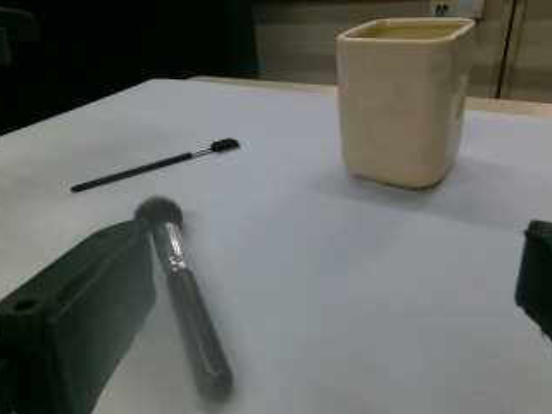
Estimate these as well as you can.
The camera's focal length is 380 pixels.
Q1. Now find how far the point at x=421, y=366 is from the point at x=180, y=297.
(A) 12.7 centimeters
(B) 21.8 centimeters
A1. A

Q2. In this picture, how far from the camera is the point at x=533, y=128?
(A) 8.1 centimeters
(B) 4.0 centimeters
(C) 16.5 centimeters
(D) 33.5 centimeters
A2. D

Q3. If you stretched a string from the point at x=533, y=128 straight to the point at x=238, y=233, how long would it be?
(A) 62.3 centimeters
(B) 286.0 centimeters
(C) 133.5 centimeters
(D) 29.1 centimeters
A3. D

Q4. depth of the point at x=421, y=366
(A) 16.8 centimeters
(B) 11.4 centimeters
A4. A

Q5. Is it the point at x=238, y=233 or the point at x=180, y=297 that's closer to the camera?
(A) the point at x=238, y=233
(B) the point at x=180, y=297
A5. B

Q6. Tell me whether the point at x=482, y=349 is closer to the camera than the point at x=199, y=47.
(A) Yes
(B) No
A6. A

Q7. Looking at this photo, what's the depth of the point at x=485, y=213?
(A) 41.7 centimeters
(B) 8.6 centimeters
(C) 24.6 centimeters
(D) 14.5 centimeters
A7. C

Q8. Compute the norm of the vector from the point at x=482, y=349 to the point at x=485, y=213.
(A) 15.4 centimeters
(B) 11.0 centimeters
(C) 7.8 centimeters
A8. B

